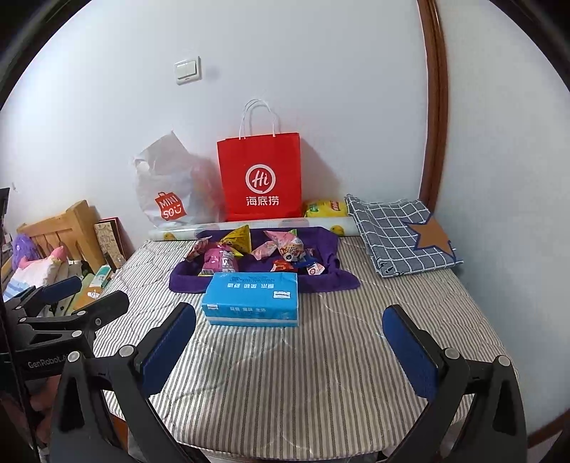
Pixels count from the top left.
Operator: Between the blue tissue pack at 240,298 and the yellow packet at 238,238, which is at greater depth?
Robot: the yellow packet
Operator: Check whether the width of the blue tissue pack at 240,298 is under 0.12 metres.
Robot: yes
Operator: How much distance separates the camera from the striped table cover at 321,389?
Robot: 25.0 centimetres
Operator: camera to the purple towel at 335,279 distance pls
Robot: 41.2 centimetres
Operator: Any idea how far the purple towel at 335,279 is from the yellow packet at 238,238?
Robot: 24.2 centimetres
